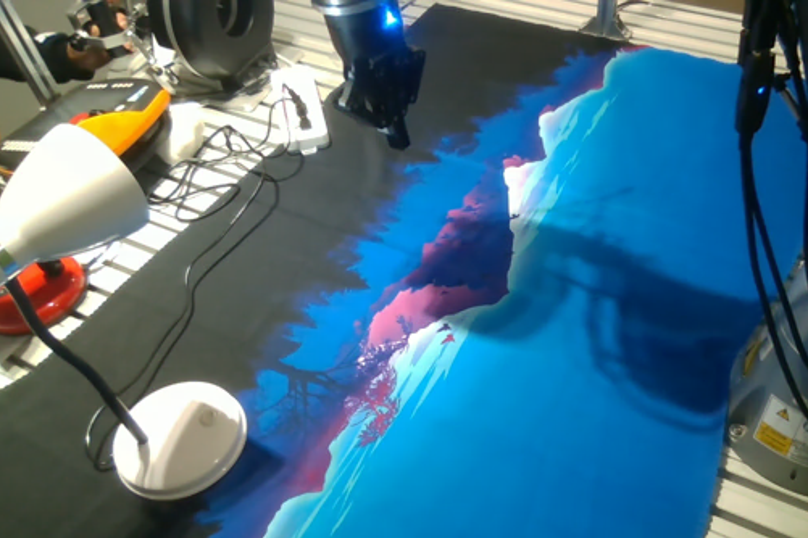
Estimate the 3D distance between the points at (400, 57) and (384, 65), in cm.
1.9
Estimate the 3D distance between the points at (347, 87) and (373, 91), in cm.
2.9
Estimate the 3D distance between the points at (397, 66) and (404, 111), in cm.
5.6
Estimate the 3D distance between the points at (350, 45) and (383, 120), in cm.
9.2
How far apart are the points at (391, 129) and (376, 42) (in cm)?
11.4
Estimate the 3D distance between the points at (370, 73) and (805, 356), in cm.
50.3
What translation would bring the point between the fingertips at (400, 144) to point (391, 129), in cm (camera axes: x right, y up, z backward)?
-0.7, 1.0, 3.1
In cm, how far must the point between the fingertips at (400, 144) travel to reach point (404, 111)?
4.4
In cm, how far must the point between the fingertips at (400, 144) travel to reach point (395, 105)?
4.8
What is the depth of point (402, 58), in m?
0.772
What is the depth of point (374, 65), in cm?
75.5
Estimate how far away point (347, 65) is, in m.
0.741
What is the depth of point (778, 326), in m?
0.705
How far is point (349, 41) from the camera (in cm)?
71.7
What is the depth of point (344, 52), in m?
0.730
